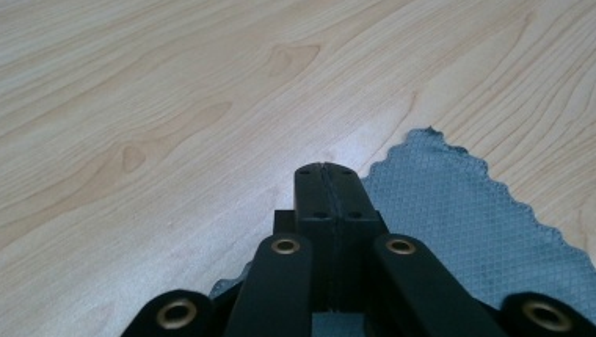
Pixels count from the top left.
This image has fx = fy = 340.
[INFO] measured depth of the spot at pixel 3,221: 15 centimeters
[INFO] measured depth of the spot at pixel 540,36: 22 centimeters
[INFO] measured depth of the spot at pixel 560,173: 17 centimeters
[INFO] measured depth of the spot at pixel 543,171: 17 centimeters
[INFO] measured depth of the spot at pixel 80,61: 20 centimeters
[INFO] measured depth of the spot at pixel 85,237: 15 centimeters
